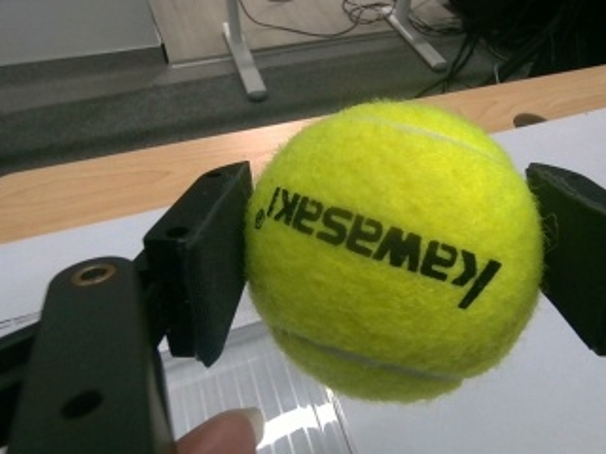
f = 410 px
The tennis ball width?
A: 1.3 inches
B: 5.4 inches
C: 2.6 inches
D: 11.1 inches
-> C
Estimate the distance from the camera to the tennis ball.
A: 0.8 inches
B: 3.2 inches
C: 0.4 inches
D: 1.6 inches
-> B
